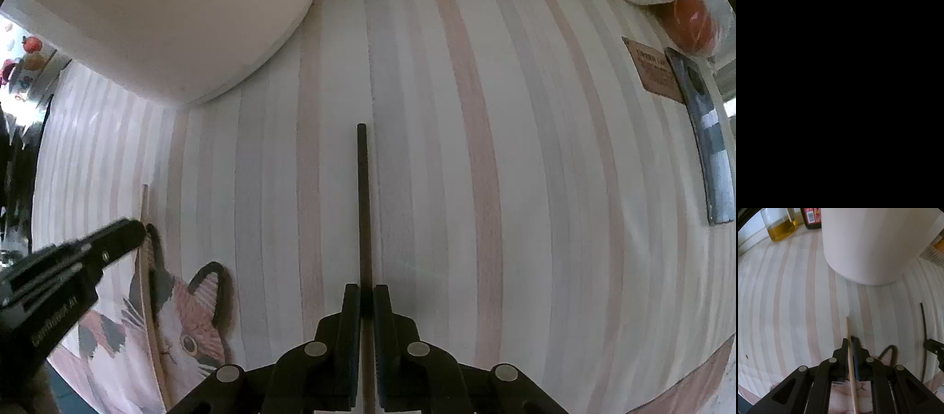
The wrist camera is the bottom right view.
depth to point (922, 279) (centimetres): 16.3
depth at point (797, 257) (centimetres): 16.1
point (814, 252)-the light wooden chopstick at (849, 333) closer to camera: light wooden chopstick at (849, 333)
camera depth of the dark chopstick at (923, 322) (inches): 5.6
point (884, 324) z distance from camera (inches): 5.5
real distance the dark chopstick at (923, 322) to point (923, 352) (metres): 0.063
